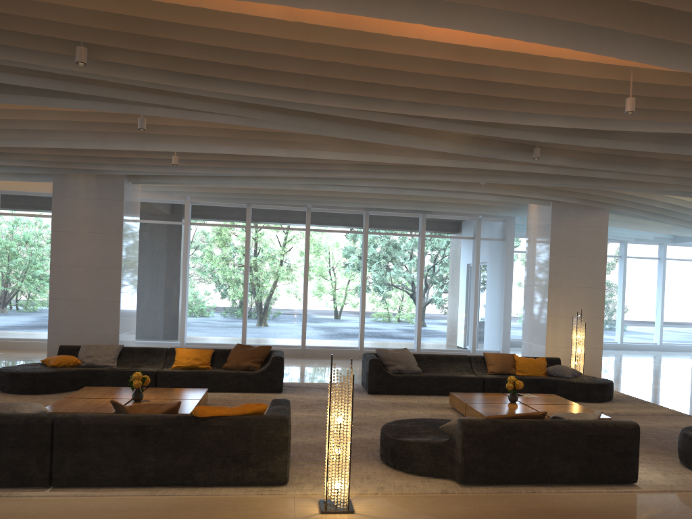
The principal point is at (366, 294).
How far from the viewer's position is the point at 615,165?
844 cm

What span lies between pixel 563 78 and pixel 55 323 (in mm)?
9537

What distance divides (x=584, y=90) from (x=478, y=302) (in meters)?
9.01

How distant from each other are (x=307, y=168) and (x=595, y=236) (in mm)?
6313

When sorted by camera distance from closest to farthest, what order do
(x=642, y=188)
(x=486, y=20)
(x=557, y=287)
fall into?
1. (x=486, y=20)
2. (x=642, y=188)
3. (x=557, y=287)

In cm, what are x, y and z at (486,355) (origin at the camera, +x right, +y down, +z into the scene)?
(207, 106, 1033)

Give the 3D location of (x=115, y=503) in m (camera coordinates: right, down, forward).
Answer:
(-1.91, 1.59, 4.55)

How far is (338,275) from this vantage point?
47.0 feet

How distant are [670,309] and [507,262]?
328 inches

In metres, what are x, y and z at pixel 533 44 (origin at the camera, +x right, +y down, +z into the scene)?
(1.54, -2.29, 5.52)

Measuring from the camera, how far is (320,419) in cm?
759

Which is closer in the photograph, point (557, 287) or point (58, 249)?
point (58, 249)

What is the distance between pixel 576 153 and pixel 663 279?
13.2 m

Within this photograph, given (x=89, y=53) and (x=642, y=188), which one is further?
(x=642, y=188)

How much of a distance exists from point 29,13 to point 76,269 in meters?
7.03

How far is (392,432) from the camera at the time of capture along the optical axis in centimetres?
579

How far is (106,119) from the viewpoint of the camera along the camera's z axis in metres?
7.91

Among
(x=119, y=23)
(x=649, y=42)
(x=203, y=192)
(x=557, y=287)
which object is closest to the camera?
(x=649, y=42)

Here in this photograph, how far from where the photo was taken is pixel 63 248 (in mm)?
10972

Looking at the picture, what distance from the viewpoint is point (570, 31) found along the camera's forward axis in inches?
171

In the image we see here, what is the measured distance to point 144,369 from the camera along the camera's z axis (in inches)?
358

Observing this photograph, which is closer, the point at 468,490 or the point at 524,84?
the point at 468,490

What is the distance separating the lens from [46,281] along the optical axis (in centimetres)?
1345
